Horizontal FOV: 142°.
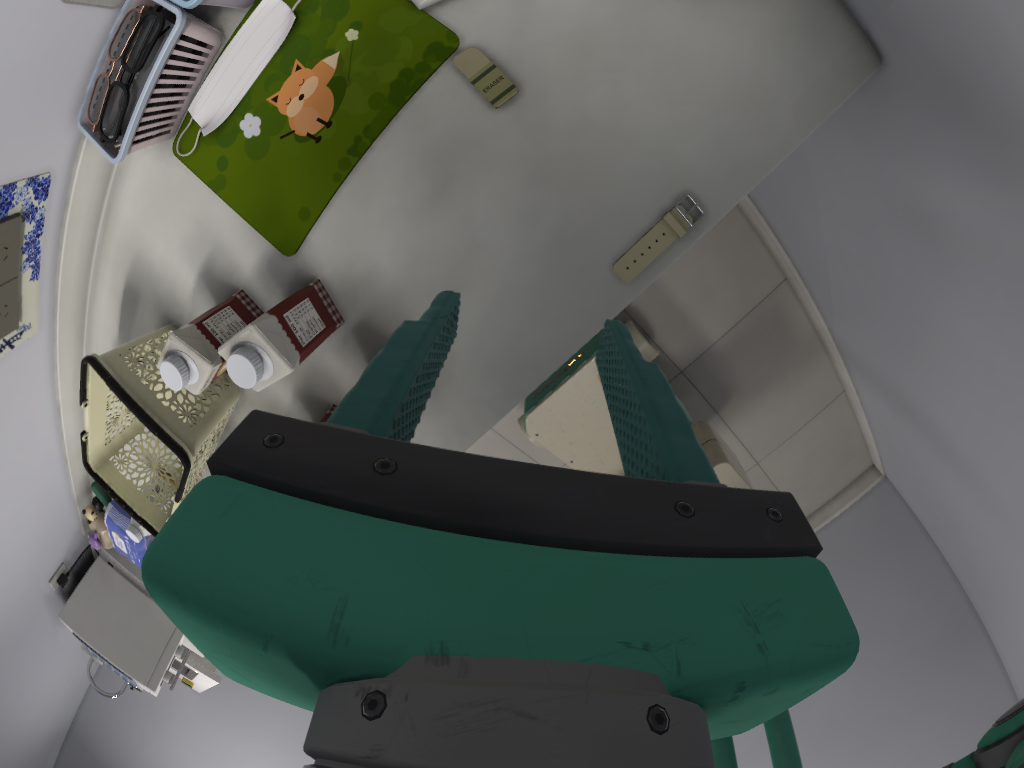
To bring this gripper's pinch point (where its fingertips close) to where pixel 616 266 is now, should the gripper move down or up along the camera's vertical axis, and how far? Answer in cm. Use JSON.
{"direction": "up", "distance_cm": 7.4}

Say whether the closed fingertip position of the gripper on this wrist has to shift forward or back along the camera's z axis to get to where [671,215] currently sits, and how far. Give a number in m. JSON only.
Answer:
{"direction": "forward", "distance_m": 0.108}

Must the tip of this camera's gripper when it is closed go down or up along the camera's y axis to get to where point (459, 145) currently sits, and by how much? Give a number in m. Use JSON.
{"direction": "up", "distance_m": 0.169}

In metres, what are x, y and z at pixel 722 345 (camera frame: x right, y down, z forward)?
(0.686, -0.126, 1.221)

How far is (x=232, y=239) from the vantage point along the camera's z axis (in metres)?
0.343

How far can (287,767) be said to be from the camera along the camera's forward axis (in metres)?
1.483

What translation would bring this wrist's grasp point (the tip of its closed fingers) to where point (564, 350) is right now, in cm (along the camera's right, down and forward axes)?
(4.1, -0.3, 18.4)

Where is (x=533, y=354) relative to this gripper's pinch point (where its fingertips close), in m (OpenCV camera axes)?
(0.011, 0.001, 0.188)

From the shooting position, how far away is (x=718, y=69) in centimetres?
24.8

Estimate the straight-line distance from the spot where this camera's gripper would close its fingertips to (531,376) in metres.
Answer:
0.201

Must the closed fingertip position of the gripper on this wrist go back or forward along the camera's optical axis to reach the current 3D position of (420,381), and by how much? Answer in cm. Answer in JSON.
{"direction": "back", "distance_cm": 7.4}

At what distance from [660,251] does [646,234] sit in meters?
0.020

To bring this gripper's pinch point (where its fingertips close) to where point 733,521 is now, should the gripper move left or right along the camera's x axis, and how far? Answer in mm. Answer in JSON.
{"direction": "right", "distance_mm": 36}

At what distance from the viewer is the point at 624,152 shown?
29.6 cm

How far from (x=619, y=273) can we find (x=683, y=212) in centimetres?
8.0

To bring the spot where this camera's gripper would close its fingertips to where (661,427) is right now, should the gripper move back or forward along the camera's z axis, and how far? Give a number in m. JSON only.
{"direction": "back", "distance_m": 0.086}

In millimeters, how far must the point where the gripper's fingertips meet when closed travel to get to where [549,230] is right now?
166

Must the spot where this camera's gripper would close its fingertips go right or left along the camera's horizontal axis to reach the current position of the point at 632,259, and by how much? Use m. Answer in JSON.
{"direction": "right", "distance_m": 0.096}

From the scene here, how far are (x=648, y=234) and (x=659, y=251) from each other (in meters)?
0.018

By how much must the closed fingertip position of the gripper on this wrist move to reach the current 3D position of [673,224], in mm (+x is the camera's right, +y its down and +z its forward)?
(130, -108, 112)
